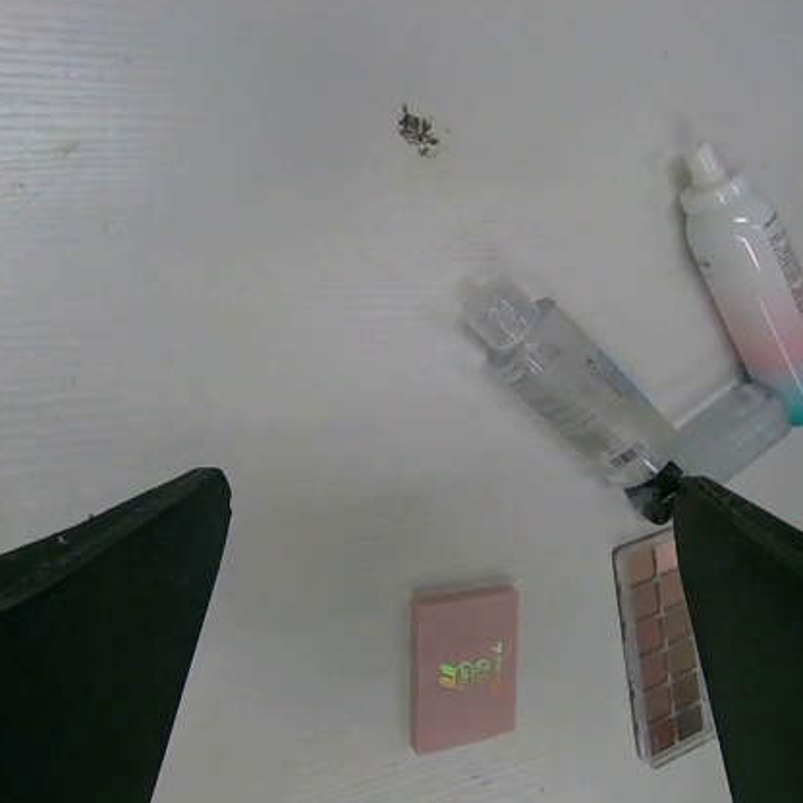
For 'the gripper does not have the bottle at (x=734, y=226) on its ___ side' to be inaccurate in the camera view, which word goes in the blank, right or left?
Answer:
right
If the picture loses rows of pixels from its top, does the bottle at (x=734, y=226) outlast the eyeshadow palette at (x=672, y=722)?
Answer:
no
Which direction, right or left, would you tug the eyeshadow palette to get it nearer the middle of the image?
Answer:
left
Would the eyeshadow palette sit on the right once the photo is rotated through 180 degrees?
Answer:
no
